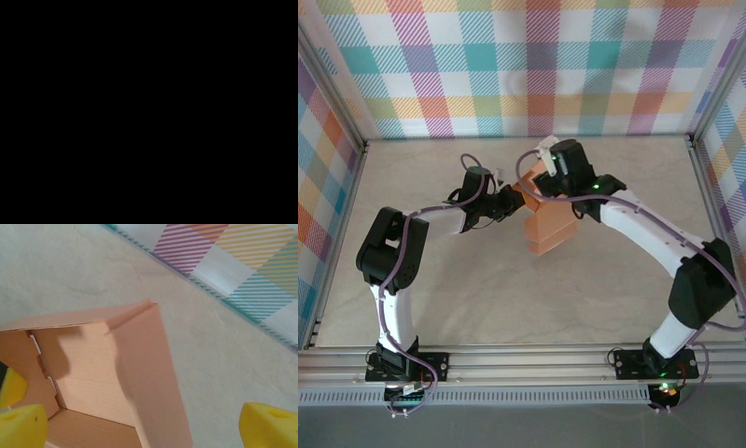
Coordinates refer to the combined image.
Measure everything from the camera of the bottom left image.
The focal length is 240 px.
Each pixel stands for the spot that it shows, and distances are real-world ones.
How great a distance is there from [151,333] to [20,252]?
1.107ft

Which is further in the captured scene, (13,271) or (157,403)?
(13,271)

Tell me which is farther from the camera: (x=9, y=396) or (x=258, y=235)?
(x=258, y=235)

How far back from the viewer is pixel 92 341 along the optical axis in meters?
0.178

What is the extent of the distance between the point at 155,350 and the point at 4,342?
0.460 feet

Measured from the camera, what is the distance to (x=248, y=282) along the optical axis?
0.441 metres

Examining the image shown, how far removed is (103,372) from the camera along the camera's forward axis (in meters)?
0.187

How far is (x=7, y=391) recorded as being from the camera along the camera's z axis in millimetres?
184

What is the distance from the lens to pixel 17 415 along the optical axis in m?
0.081

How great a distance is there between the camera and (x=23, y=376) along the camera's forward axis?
0.207 metres

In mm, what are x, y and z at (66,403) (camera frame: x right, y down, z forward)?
(-81, 65, 232)

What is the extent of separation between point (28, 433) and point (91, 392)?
126 mm

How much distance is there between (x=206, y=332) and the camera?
427mm

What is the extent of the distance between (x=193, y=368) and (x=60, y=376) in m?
0.227

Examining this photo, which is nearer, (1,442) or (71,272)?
(1,442)

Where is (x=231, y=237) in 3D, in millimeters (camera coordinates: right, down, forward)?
(134, -162, 390)

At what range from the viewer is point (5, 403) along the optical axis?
0.605ft
